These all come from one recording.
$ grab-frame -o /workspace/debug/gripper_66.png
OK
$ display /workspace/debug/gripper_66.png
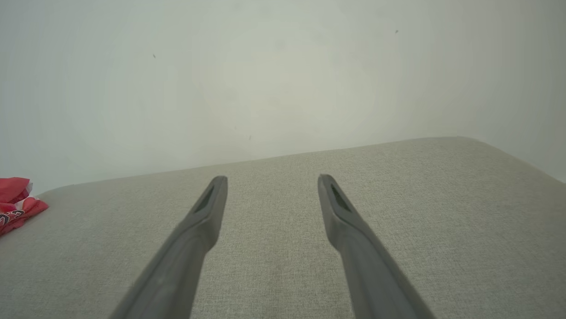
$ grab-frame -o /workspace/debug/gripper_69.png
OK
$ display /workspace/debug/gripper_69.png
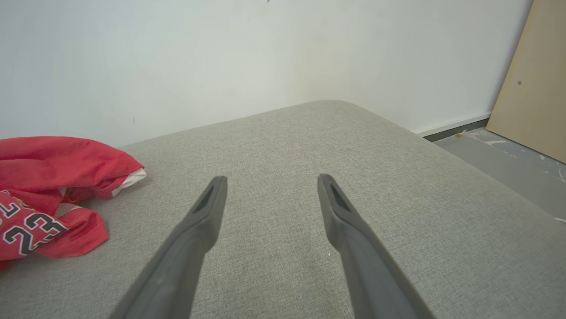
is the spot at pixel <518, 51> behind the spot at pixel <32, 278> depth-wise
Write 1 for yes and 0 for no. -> 1
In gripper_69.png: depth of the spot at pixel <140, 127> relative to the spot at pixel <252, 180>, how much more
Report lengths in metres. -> ~0.295 metres
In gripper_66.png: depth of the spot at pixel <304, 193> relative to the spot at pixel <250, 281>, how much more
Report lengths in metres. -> ~0.112 metres
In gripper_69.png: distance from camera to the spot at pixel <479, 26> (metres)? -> ~0.718 metres
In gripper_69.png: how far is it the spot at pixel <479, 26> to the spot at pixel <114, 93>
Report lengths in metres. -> ~1.064 metres
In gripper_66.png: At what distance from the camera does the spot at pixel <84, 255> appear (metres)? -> ~0.273 metres
